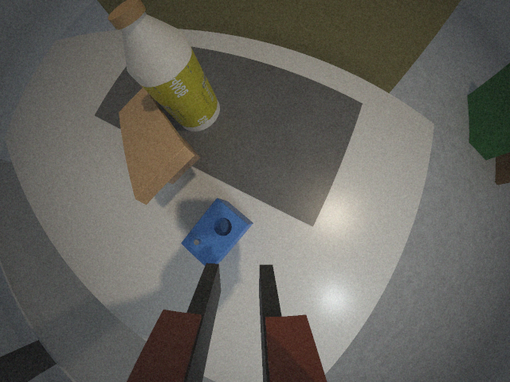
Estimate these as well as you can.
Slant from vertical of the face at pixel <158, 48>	27°
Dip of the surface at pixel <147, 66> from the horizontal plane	63°
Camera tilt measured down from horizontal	81°
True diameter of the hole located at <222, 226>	2.0 cm
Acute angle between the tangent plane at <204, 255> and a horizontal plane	0°
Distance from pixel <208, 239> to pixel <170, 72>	17.4 cm
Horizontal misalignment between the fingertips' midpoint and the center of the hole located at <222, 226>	4.5 cm
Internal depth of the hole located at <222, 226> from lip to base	2.7 cm
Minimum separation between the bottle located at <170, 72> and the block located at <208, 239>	11.0 cm
